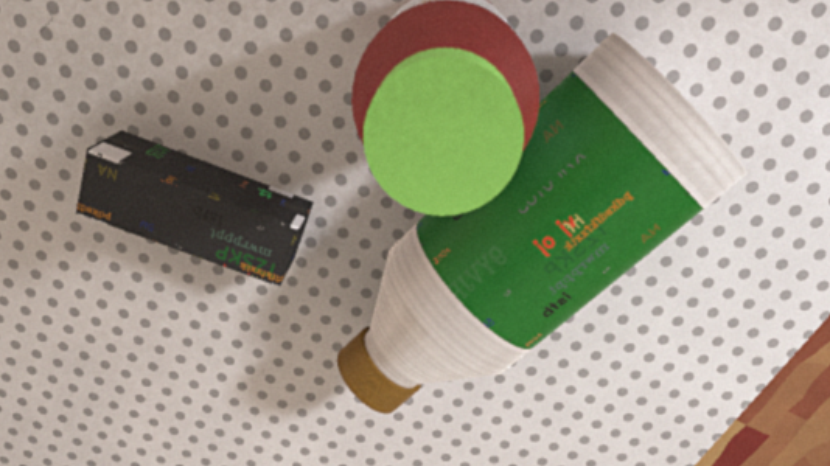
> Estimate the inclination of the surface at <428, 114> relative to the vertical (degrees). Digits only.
90
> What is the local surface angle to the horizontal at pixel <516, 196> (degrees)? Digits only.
42
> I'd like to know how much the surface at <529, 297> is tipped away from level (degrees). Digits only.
9
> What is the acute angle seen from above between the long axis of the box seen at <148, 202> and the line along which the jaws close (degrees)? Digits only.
21
